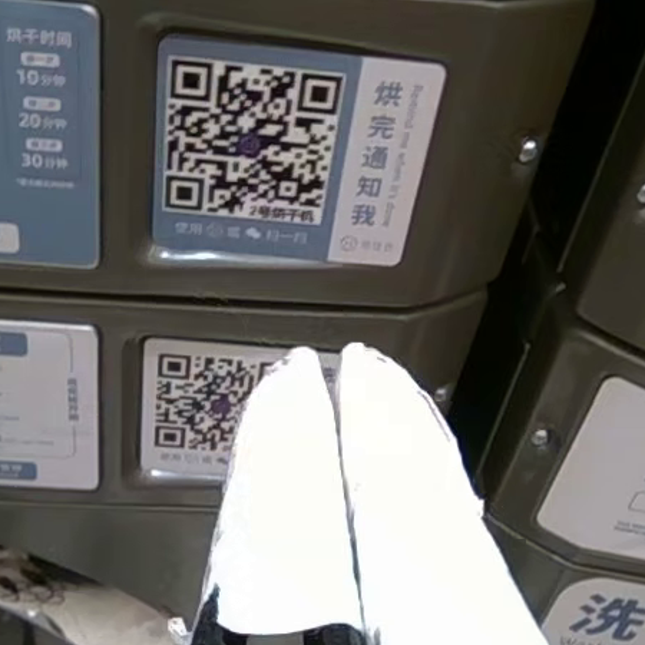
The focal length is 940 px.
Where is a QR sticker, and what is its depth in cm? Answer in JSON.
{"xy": [247, 113], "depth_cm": 32.9}
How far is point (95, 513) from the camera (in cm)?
47.5
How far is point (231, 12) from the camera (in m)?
0.302
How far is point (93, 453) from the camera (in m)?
0.443
